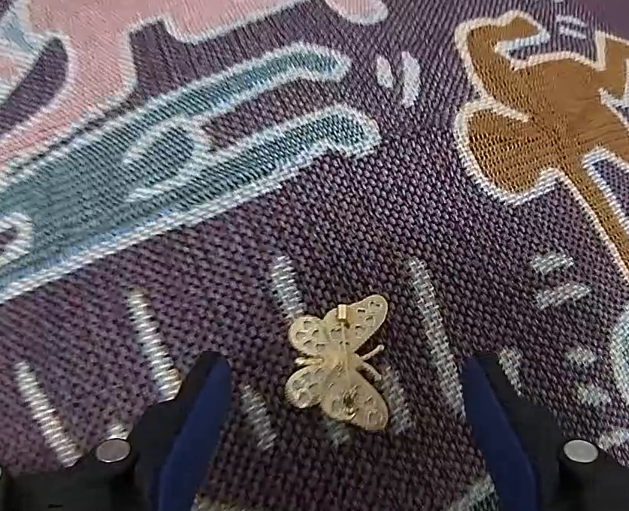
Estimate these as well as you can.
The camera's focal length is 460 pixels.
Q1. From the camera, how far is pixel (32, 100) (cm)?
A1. Around 17.8 cm

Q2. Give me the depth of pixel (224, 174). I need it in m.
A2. Around 0.166 m

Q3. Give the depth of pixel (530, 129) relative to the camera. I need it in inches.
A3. Around 7.3 in

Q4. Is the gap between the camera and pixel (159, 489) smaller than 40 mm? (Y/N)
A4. N

